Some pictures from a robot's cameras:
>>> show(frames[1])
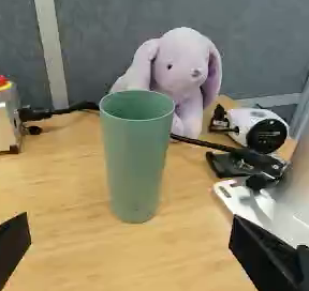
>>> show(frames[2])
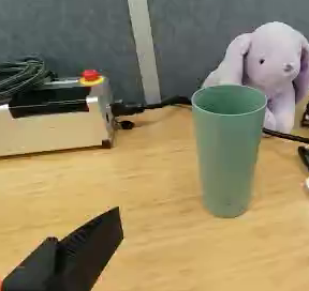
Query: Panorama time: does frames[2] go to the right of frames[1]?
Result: no
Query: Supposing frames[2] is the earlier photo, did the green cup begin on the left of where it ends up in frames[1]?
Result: no
